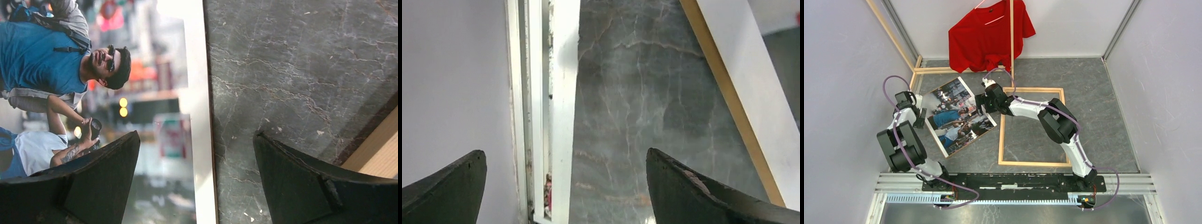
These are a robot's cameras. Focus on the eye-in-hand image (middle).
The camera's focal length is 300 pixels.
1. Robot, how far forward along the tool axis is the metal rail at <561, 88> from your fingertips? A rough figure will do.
6 centimetres
